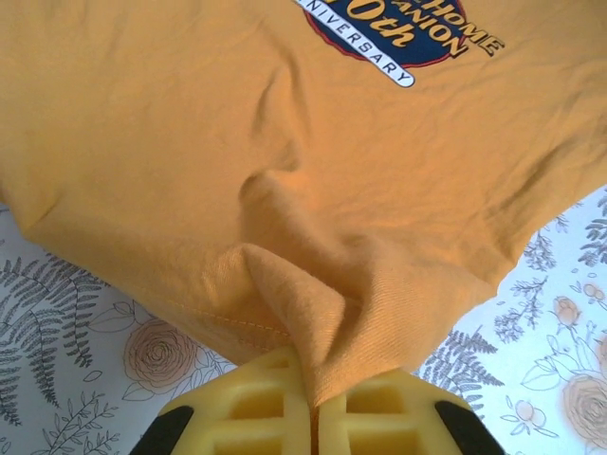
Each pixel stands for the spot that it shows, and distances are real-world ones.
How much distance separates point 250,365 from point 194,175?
18.9cm

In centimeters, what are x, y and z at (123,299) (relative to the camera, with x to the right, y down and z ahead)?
(-10.8, 4.2, 21.6)

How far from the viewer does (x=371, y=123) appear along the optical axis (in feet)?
0.94

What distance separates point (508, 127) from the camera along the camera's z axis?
0.30 meters

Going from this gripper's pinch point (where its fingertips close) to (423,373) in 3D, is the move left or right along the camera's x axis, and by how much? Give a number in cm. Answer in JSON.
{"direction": "right", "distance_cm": 6.6}

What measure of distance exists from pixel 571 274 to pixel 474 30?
0.24 m

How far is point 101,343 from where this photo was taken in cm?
20.5

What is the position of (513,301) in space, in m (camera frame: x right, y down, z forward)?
(0.134, 0.048, 0.237)

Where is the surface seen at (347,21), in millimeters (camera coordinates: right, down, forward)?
(38, -191, 339)

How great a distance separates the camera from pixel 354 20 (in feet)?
1.12

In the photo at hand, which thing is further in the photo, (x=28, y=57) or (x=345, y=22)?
(x=345, y=22)

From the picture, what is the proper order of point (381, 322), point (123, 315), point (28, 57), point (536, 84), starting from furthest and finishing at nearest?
point (536, 84)
point (28, 57)
point (123, 315)
point (381, 322)

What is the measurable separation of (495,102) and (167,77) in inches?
10.64

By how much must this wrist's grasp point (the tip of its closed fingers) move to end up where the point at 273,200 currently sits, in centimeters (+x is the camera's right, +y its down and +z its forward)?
(-2.2, -5.2, 13.7)

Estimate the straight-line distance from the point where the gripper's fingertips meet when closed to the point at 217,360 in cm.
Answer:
13.0

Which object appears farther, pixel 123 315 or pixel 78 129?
pixel 78 129

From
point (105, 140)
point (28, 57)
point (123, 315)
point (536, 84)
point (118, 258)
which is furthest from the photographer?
point (536, 84)

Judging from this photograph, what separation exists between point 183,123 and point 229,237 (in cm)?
10.1

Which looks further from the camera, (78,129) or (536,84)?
(536,84)

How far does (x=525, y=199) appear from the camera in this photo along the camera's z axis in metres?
0.26

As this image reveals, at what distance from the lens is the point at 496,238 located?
24.7 cm

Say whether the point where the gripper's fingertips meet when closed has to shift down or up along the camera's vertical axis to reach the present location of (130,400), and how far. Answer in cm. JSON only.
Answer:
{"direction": "down", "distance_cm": 5.7}

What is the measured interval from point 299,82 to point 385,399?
0.27 metres

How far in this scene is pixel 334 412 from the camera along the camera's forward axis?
0.204 feet

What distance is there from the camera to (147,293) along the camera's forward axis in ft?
0.53

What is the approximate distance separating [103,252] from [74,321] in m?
0.05

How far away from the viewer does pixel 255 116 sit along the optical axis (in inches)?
10.87
